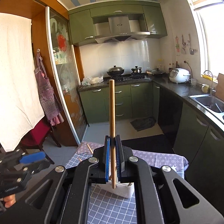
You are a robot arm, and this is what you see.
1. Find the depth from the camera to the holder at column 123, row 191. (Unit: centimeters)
It's roughly 26.0 centimeters from the lens.
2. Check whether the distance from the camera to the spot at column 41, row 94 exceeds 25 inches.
Yes.
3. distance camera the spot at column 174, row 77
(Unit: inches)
Its depth is about 49.2 inches.
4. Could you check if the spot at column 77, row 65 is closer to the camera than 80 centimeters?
No.
